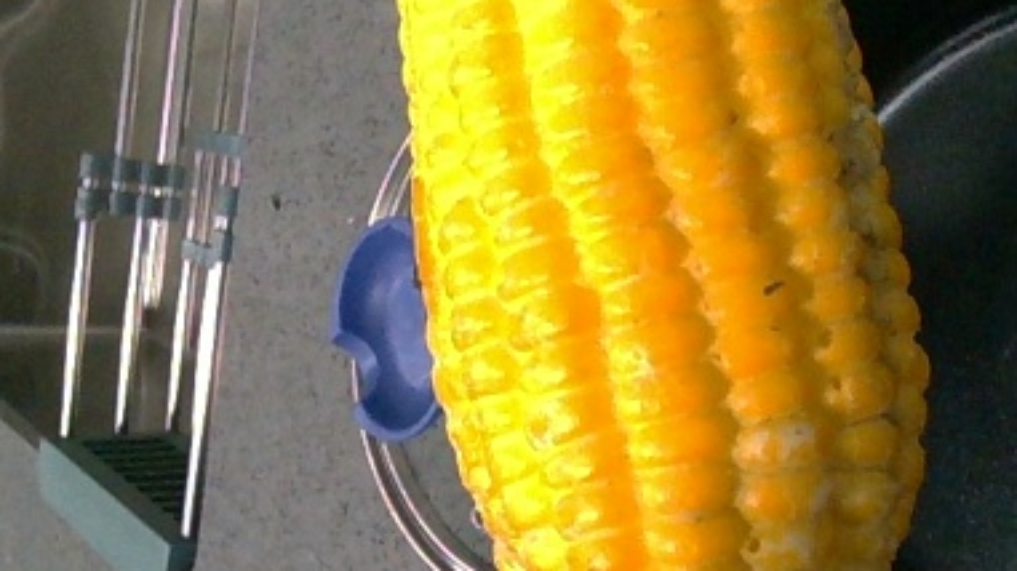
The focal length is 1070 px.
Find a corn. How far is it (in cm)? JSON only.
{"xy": [682, 366], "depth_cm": 8.2}
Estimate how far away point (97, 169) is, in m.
0.58
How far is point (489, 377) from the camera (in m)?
0.09
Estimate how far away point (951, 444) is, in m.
0.23
